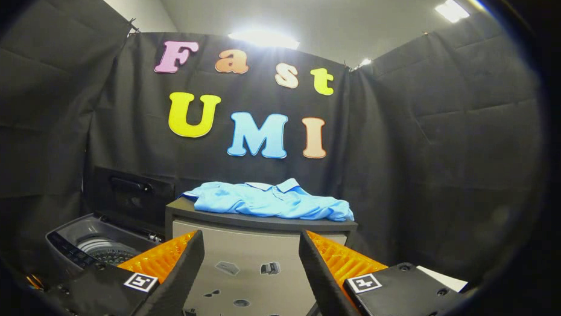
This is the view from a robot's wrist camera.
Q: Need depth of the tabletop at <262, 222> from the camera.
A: 322 millimeters
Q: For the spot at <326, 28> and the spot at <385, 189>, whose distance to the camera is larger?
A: the spot at <326, 28>
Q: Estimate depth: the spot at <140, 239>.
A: 439 millimeters
